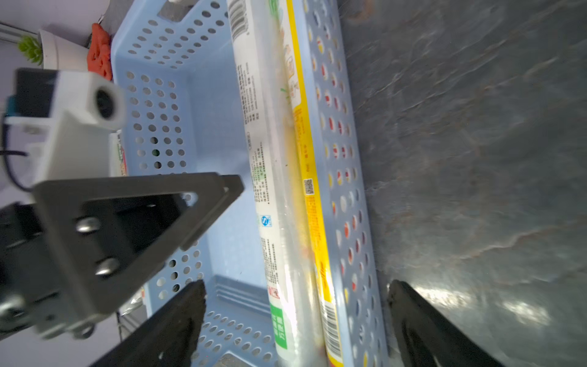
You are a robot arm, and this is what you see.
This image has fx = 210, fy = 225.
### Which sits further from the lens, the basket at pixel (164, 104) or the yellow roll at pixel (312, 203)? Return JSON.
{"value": "basket"}

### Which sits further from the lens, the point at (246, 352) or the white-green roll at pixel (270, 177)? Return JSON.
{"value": "point at (246, 352)"}

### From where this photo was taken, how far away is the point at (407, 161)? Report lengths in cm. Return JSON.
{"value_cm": 14.5}

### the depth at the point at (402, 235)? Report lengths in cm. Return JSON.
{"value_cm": 15.1}

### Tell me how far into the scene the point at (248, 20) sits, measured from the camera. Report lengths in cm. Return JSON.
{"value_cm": 15.8}

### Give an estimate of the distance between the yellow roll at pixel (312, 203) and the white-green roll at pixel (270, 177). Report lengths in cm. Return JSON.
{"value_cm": 3.8}

